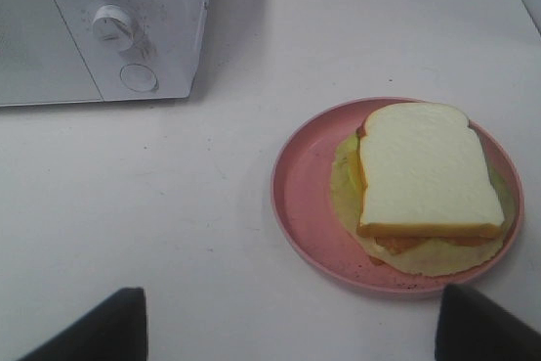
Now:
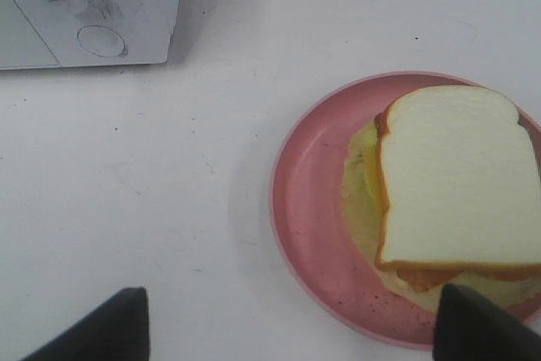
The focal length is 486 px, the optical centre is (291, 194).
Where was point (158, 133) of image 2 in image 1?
[180, 150]
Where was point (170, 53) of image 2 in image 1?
[192, 91]
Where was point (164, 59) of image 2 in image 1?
[187, 94]
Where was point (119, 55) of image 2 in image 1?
[151, 90]
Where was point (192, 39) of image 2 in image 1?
[209, 83]
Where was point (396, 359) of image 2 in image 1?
[378, 314]
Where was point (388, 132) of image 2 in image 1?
[365, 134]
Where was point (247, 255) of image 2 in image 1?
[252, 238]
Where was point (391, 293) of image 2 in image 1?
[372, 263]
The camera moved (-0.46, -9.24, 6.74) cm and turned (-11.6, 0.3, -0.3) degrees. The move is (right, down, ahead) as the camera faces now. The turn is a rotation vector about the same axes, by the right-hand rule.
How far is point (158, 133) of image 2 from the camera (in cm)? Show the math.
Same point in image 1: (180, 150)
Lens distortion: small
With the camera's turn undone = (180, 150) rotated by (11.6, -0.3, 0.3) degrees = (173, 47)
Shift in y = 47 - 133 = -86 px
Pixels from centre = 47 - 194 = -147 px
Depth = (focal length * move down - pixels from centre * move ahead) / shift = (486 * (-9.24) - (-147) * 6.74) / (-86) = (-4490.64 - (-990.78)) / (-86) = -3499.86 / (-86) = 40.7 cm
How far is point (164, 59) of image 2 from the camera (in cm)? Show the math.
Same point in image 1: (187, 94)
Lens distortion: small
With the camera's turn undone = (187, 94) rotated by (11.6, -0.3, 0.3) degrees = (178, -15)
Shift in y = -15 - 59 = -74 px
Pixels from centre = -15 - 194 = -209 px
Depth = (focal length * move down - pixels from centre * move ahead) / shift = (486 * (-9.24) - (-209) * 6.74) / (-74) = (-4490.64 - (-1408.66)) / (-74) = -3081.98 / (-74) = 41.6 cm
